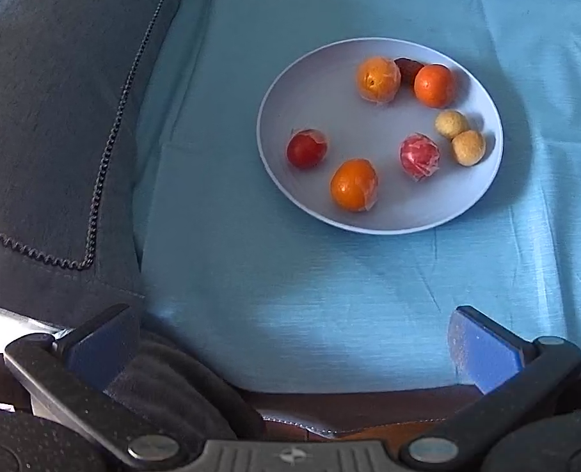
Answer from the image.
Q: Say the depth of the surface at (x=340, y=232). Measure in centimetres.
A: about 34.9 centimetres
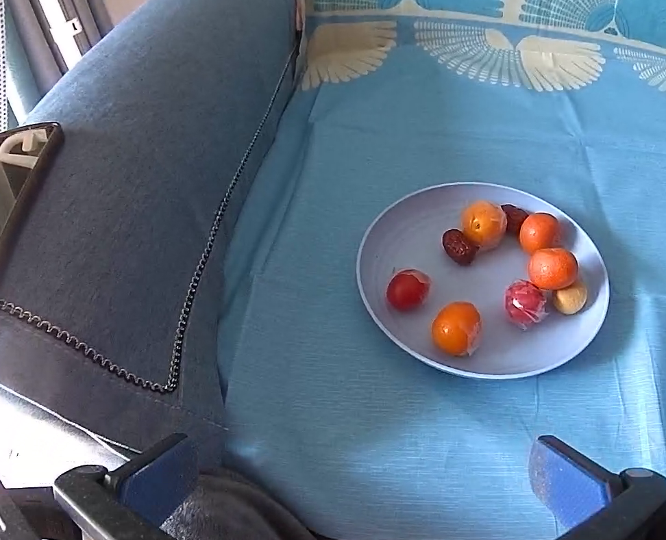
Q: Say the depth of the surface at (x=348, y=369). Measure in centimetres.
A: about 35.0 centimetres
